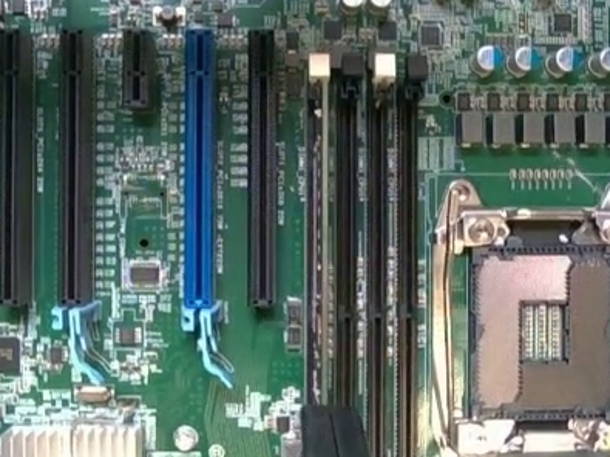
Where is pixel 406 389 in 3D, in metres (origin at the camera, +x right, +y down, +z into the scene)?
(0.034, 0.054, 0.209)

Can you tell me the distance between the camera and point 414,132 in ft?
0.66

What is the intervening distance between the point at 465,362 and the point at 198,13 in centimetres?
14.9

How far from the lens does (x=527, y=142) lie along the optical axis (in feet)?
0.67

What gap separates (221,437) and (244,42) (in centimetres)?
13.4

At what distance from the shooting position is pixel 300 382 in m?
0.21

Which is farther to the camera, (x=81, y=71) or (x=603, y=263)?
(x=603, y=263)

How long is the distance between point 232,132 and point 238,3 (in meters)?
0.04

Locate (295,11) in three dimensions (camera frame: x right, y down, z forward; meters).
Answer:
(-0.003, -0.074, 0.204)

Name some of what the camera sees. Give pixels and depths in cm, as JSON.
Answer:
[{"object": "CPU socket", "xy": [545, 323], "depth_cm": 21.2}]

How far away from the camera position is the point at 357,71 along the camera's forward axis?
0.19m

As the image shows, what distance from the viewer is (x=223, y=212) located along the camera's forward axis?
0.20 metres

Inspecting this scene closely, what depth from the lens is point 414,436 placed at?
210 millimetres

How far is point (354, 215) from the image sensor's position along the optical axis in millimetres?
205

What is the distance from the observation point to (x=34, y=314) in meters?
0.20

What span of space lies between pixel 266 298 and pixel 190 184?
0.04 m
